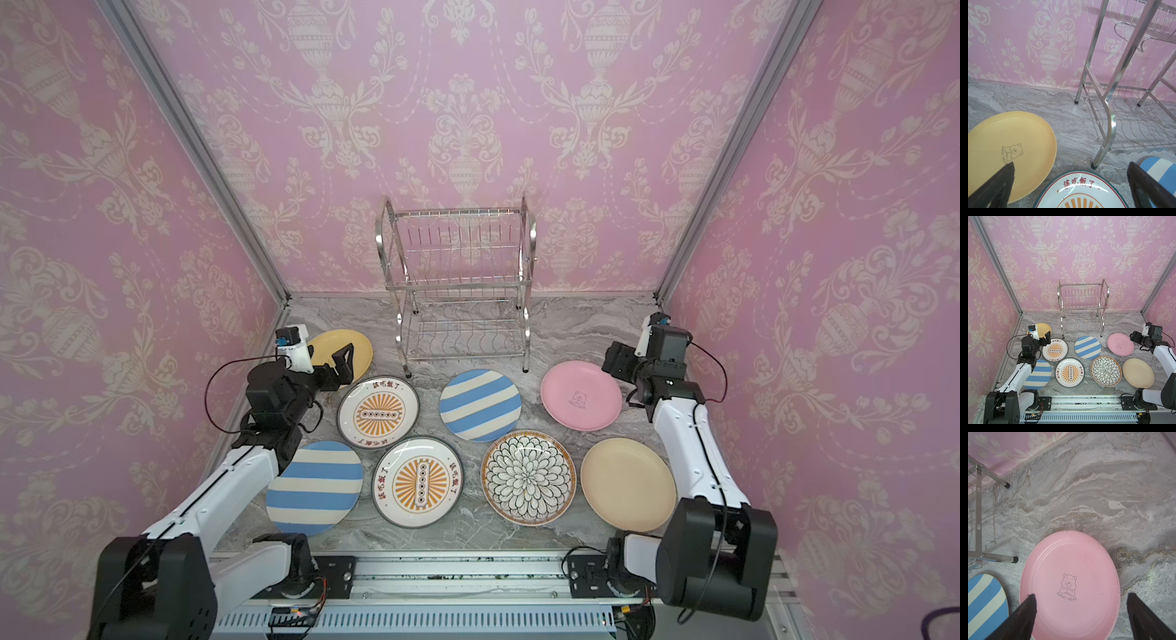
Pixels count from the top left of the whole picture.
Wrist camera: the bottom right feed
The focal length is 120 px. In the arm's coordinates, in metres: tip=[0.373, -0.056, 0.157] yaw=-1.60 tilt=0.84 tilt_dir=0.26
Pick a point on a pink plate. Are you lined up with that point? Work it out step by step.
Pink plate: pixel (1068, 566)
Where the gripper would land if lowered straight down: (1102, 585)
Offset right in the picture ~ -0.069 m
Offset up in the picture ~ 0.034 m
Picture right, in the arm's axes = (cos(yaw), sin(yaw)) = (cos(-1.60), sin(-1.60)) = (-0.029, -1.000)
Picture up, in the arm's axes = (-sin(yaw), cos(yaw)) = (1.000, -0.029)
Move = offset right * picture right + offset up * picture up = -0.069 * (-0.029, -1.000) + 0.034 * (1.000, -0.029) = (0.036, 0.068) m
Target = tip + move = (0.373, -0.056) + (0.036, 0.068) = (0.409, 0.012) m
Length of the move = sqrt(0.036**2 + 0.068**2) = 0.077 m
Lined up (within 0.02 m)? 0.077 >= 0.02, so no
